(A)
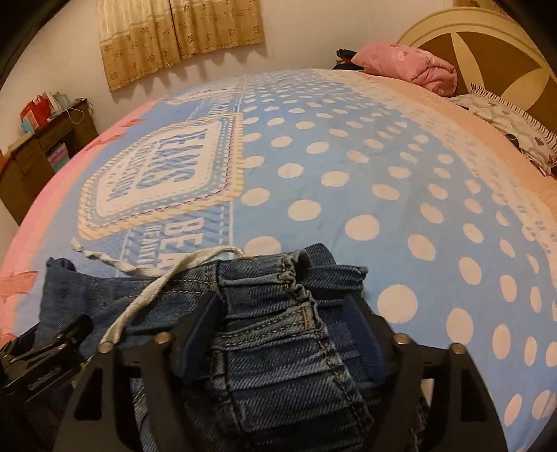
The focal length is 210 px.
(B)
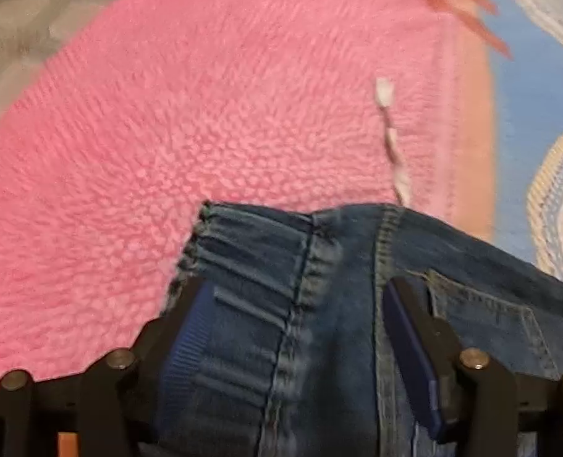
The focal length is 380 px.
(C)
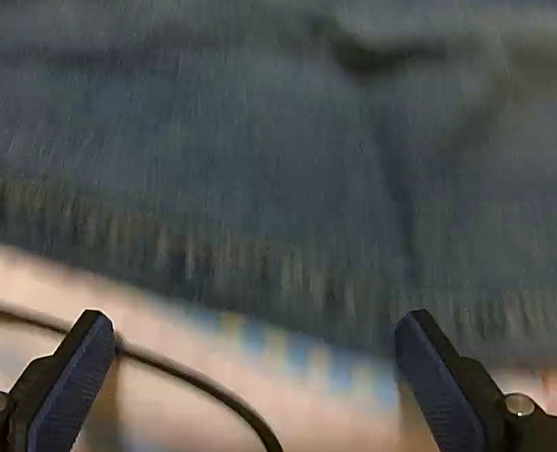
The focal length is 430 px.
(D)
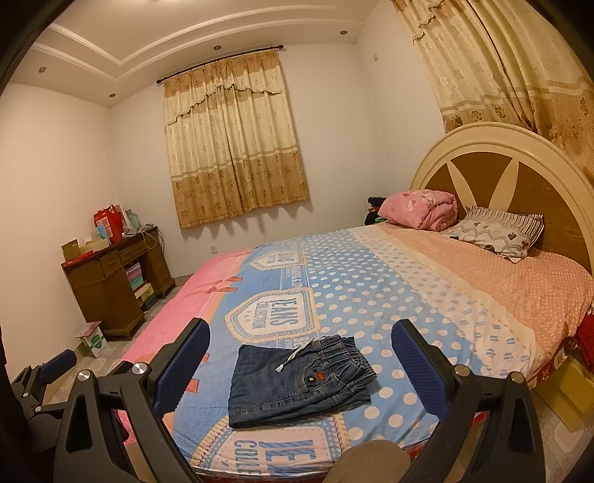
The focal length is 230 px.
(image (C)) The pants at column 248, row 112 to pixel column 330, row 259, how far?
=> 2.1 in
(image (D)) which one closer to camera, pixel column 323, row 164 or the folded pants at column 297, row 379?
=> The folded pants at column 297, row 379
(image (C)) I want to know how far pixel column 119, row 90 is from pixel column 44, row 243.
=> 2.2 in
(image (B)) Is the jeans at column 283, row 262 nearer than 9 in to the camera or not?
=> Yes
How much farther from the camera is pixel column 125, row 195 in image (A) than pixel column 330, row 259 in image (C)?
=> 5.4 in
